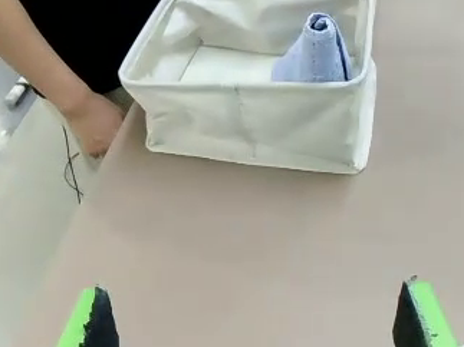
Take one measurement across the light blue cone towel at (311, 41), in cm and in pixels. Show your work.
Physical span: about 6.8 cm
Endpoints: (311, 15), (311, 82)
Span in pixels = 82 - 15 = 67 px
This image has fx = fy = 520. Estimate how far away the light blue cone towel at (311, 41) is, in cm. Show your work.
Depth = focal length * physical span / span in pixels = 520 * 6.8 / 67 = 52.8 cm
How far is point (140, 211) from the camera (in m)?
0.601
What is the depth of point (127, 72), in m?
0.597
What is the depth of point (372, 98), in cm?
67.0
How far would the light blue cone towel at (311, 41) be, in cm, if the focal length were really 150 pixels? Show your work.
Depth = focal length * physical span / span in pixels = 150 * 6.8 / 67 = 15.2 cm
